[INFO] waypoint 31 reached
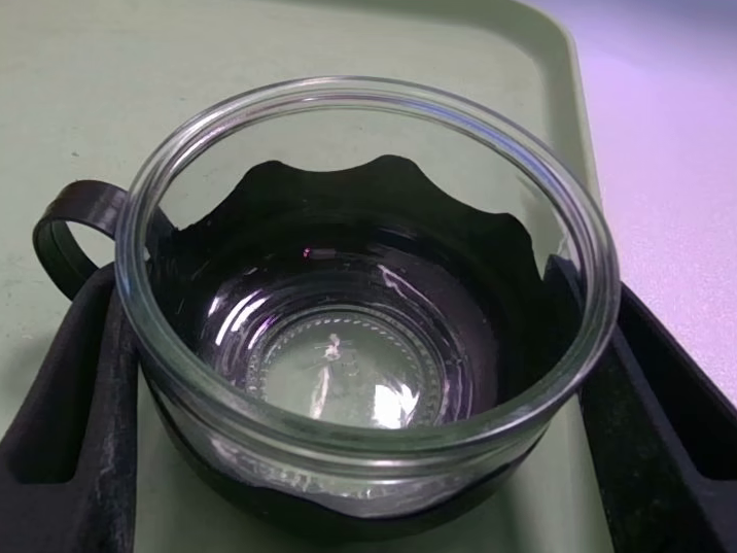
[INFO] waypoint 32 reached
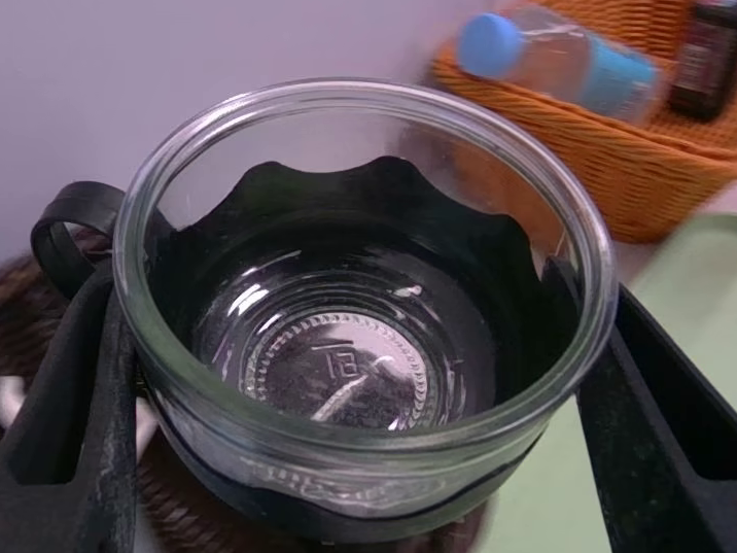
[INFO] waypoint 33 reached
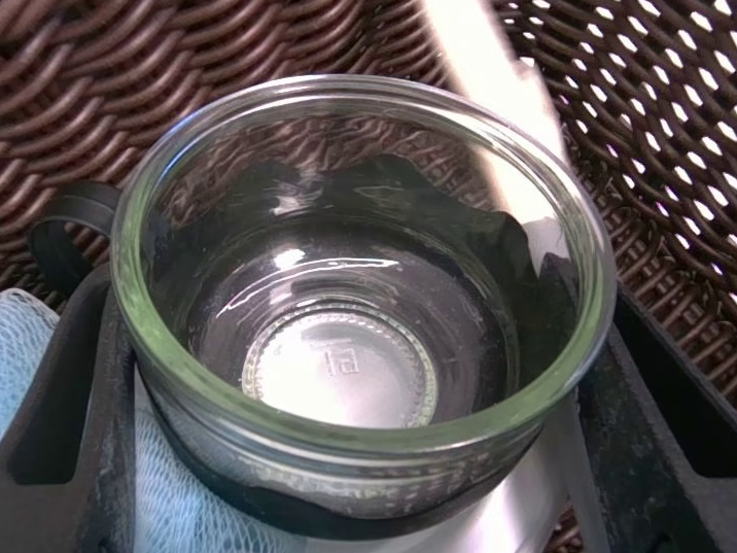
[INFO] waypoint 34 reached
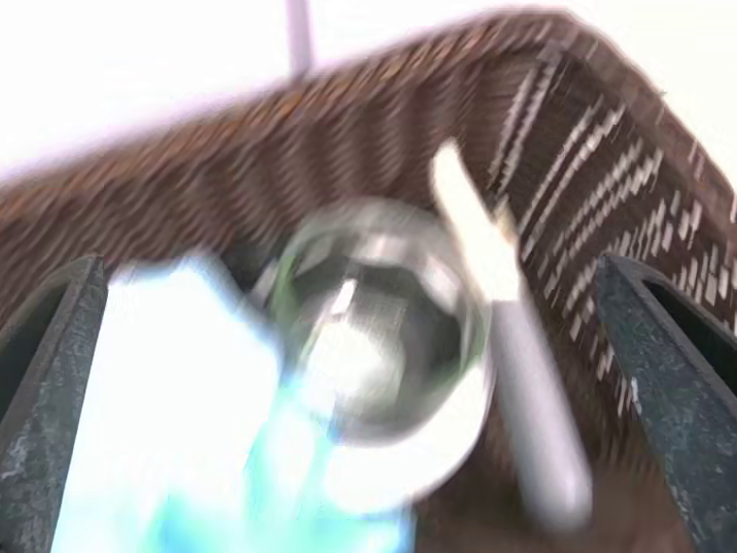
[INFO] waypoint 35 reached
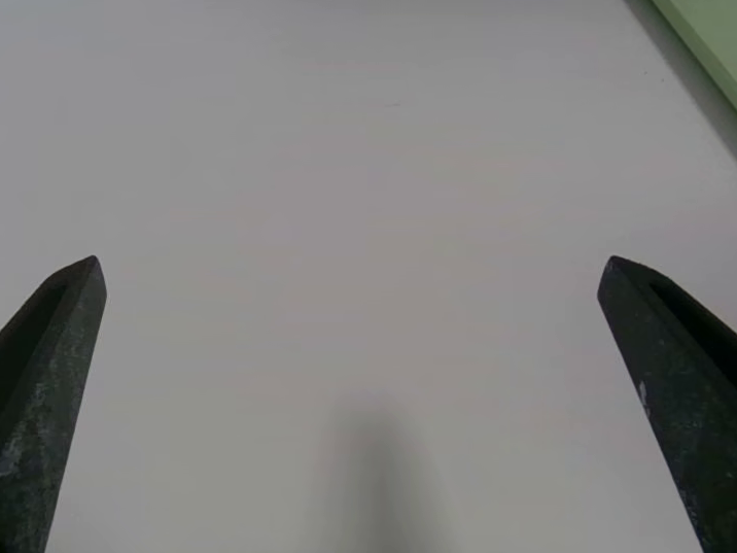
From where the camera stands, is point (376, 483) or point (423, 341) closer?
point (376, 483)
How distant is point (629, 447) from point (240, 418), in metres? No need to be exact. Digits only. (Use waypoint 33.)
0.05
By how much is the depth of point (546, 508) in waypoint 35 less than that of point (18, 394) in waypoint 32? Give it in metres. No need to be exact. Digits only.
0.06
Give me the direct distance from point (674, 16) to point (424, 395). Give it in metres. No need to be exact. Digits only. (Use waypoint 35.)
0.27
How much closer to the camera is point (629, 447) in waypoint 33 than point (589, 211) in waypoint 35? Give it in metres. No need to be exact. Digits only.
0.17
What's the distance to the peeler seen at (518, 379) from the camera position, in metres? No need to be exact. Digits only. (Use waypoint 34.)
0.28
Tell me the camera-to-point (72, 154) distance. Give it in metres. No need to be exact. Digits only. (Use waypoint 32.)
0.25
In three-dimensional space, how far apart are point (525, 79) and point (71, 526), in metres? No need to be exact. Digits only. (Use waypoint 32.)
0.38
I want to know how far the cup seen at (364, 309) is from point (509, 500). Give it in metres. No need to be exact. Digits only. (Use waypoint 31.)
0.05
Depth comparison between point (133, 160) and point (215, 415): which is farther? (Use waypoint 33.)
point (133, 160)
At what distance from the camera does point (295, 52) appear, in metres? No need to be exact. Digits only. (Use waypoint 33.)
0.16
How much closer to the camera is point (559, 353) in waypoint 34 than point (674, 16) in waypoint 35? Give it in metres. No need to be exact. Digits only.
0.05
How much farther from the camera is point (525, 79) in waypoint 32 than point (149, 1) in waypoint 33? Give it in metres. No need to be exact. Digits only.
0.28
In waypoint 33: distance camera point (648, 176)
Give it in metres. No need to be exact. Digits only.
0.19
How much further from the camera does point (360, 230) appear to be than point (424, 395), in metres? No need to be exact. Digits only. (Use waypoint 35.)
0.05
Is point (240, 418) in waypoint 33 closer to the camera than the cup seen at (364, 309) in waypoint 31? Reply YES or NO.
YES.
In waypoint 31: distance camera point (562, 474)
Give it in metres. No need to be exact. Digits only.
0.14
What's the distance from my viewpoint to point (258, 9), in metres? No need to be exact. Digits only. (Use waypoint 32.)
0.29
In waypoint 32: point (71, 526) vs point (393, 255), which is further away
point (393, 255)
